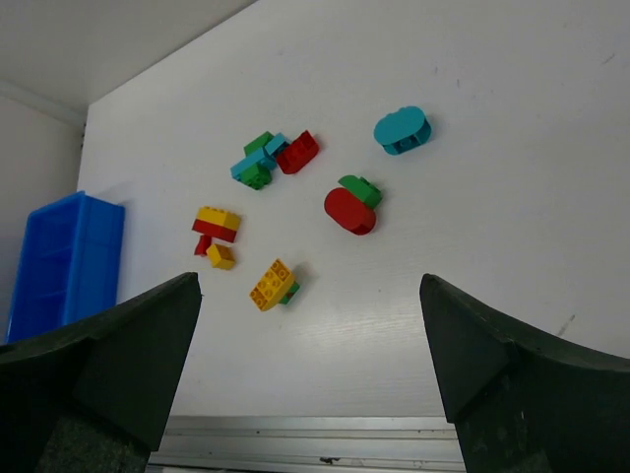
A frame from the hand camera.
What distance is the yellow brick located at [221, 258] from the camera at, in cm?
55.3 centimetres
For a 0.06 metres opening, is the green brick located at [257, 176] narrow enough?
yes
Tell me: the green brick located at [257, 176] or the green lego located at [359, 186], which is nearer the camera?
the green lego
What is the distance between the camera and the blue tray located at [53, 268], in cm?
78.4 centimetres
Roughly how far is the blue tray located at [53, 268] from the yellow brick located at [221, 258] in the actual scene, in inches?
18.6 inches
